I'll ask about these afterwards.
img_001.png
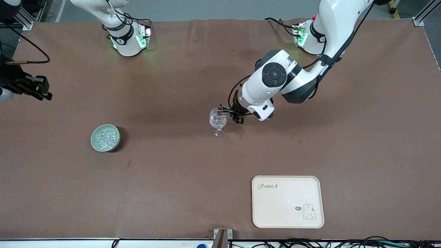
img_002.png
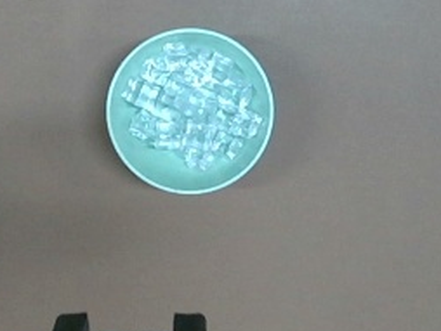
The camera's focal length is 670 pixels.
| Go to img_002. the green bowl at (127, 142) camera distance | 0.566 metres |
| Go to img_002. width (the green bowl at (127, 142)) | 0.138 metres |
